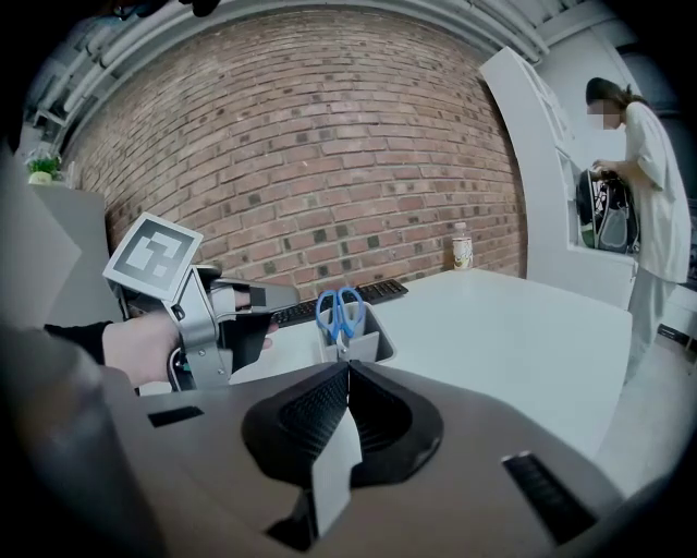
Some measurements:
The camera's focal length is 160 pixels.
For this image, determine the depth of the point at column 435, row 417. (Unit: metres) Leave out the unit. -> 0.045
For this image, determine the depth of the point at column 392, row 190. (Unit: metres) Leave out the unit. -> 0.537
For this image, determine the depth of the point at column 218, row 164. (Unit: metres) Leave out the unit. -> 0.409
For this image, determine the depth of the point at column 430, row 240. (Unit: metres) Leave out the unit. -> 0.603
For this image, determine the depth of the point at column 252, row 388. (Unit: metres) Leave out the unit. -> 0.062
